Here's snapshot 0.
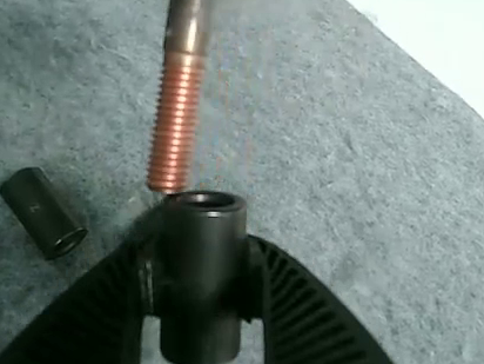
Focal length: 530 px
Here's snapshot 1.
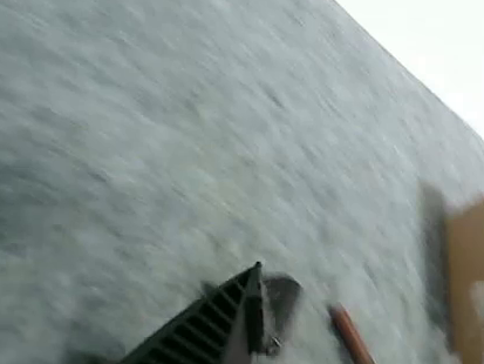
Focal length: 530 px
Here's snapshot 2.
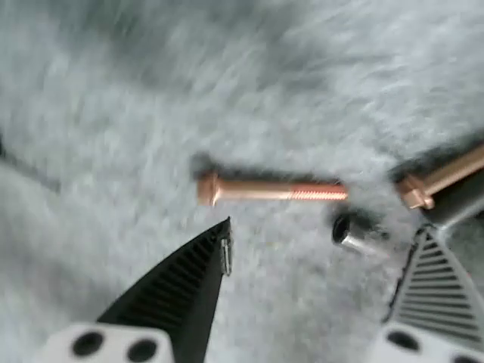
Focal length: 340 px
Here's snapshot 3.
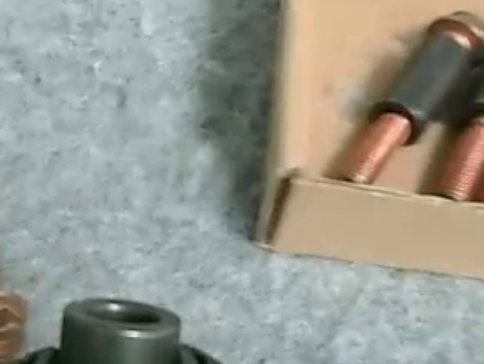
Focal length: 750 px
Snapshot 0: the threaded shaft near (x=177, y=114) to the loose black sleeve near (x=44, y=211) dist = 107 millimetres
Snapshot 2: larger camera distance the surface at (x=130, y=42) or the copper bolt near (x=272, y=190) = the copper bolt near (x=272, y=190)
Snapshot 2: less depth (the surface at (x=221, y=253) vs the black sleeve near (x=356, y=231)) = the surface at (x=221, y=253)
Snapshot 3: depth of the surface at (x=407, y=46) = 266 millimetres
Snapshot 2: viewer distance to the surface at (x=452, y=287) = 90 millimetres
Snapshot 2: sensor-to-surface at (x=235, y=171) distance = 184 millimetres
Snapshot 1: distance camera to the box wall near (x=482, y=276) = 333 millimetres
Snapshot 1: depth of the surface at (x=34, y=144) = 207 millimetres
